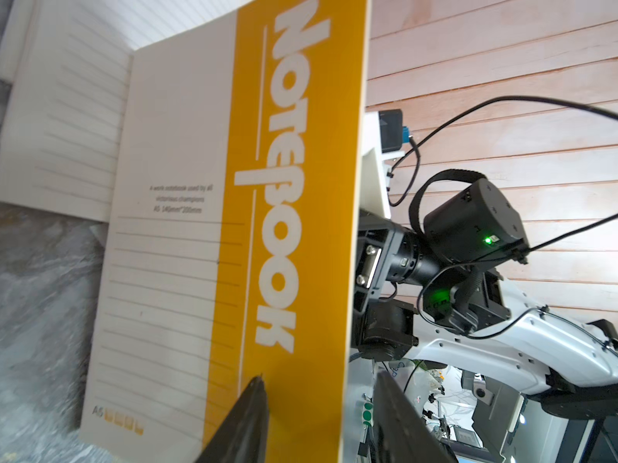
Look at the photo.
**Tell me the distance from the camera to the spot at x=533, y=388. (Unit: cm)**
~34.8 centimetres

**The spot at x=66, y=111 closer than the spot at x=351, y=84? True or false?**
false

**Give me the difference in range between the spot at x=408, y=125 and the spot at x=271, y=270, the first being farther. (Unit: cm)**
~47.6 centimetres

